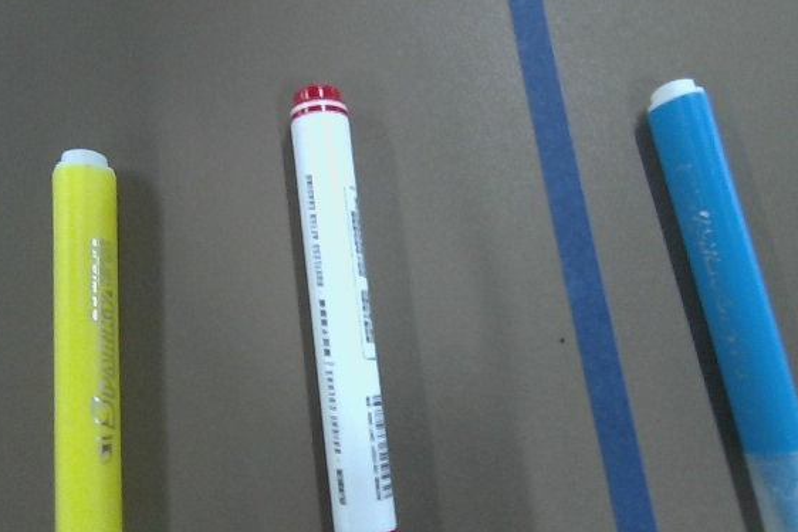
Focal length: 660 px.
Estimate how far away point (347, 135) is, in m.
0.175
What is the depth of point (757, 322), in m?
0.162
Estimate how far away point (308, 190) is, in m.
0.170
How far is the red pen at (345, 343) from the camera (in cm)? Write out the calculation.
Physical size ≈ 1.5 cm
Endpoints: (314, 347), (373, 341)
Size in pixels = √((373 - 314)² + (347 - 341)²) = 59 px
Depth = focal length · physical size / size in pixels = 660 · 1.5 / 59 = 16.8 cm
